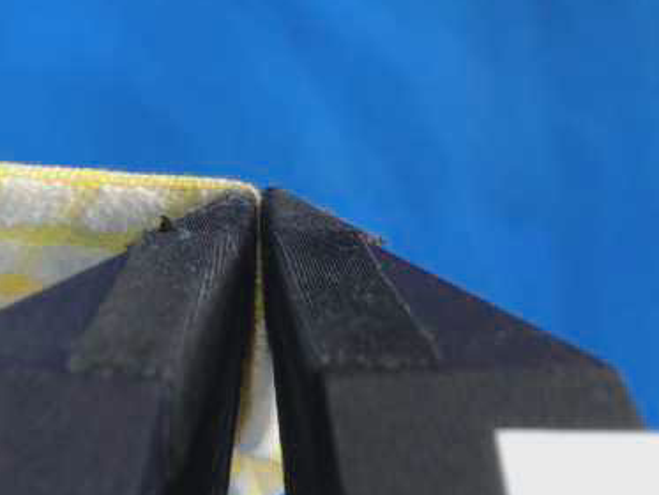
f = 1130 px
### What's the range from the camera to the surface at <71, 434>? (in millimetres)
72 mm

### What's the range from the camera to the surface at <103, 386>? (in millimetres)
77 mm

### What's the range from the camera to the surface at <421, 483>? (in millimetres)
70 mm

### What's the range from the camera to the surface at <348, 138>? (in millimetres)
320 mm

